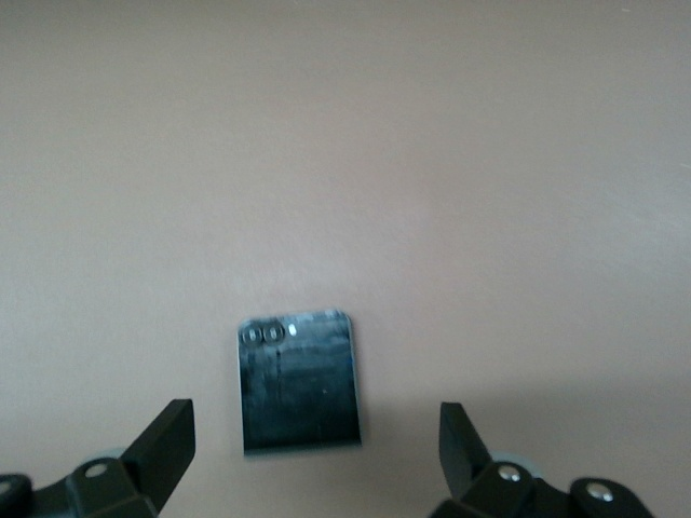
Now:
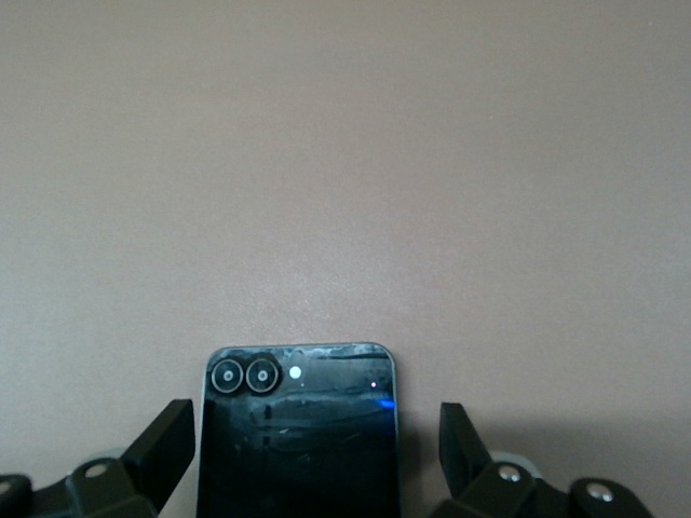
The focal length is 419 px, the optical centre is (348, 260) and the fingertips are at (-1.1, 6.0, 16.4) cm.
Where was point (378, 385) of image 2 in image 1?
[342, 336]
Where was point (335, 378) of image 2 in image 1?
[316, 332]
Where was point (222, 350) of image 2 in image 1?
[244, 320]
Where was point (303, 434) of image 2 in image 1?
[300, 367]
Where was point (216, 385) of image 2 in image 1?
[243, 343]
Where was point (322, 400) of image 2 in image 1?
[310, 346]
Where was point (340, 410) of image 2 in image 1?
[321, 351]
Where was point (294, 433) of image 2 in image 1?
[295, 367]
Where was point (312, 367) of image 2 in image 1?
[303, 327]
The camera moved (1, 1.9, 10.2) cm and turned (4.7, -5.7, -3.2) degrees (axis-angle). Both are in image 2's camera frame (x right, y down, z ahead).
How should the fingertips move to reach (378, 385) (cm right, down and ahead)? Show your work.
In image 1: (342, 336)
Lens distortion: small, but the shift is too small to rely on once the turn is undone
Depth by eye ≈ 14.9 cm
Right of the camera = (x - centre x) * depth / focal length = (378 - 348) * 14.9 / 419 = 1.1 cm
Down from the camera = (y - centre y) * depth / focal length = (385 - 260) * 14.9 / 419 = 4.4 cm
Offset = (right, down, depth) - fingertips = (1.1, 4.4, 14.9) - (-1.1, 6.0, 16.4) = (2.2, -1.6, -1.5) cm
Would the fingertips close on that exact spot? maybe
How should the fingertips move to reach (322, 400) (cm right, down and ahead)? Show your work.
In image 1: (310, 346)
Lens distortion: small, but the shift is too small to rely on once the turn is undone
Depth by eye ≈ 14.8 cm
Right of the camera = (x - centre x) * depth / focal length = (322 - 348) * 14.8 / 419 = -0.9 cm
Down from the camera = (y - centre y) * depth / focal length = (400 - 260) * 14.8 / 419 = 4.9 cm
Offset = (right, down, depth) - fingertips = (-0.9, 4.9, 14.8) - (-1.1, 6.0, 16.4) = (0.2, -1.1, -1.6) cm
Would the fingertips close on that exact spot? maybe
